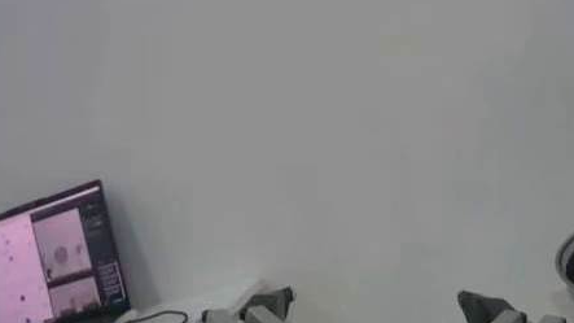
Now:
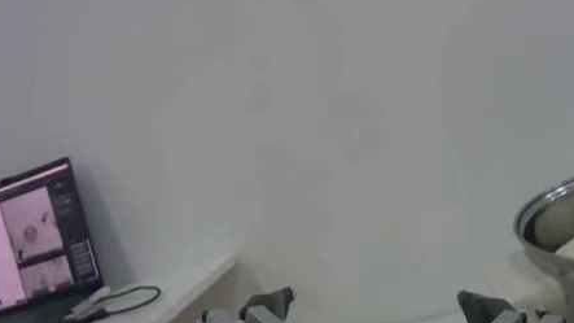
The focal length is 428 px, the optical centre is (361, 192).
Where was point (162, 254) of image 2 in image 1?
[187, 277]
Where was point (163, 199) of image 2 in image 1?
[190, 222]
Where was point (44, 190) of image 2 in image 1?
[76, 211]
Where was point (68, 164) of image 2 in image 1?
[99, 186]
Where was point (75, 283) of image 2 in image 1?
[103, 304]
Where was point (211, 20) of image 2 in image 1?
[243, 48]
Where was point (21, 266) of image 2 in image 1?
[50, 286]
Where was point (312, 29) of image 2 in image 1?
[342, 57]
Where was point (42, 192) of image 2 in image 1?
[73, 213]
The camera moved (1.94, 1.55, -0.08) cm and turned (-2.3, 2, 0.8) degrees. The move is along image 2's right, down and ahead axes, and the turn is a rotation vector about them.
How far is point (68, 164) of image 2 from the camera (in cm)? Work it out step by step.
Match in image 1: (99, 186)
Lens distortion: small
Corrected for the turn = (99, 186) rotated by (2.3, -2, -0.8) degrees = (77, 172)
Disparity in x = 77 - 68 = 9 px, too small to triangulate
Estimated depth ≈ 75.3 cm
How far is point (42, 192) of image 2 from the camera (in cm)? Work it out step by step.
Match in image 1: (73, 213)
Lens distortion: small
Corrected for the turn = (73, 213) rotated by (2.3, -2, -0.8) degrees = (51, 200)
Disparity in x = 51 - 42 = 9 px, too small to triangulate
Estimated depth ≈ 76.5 cm
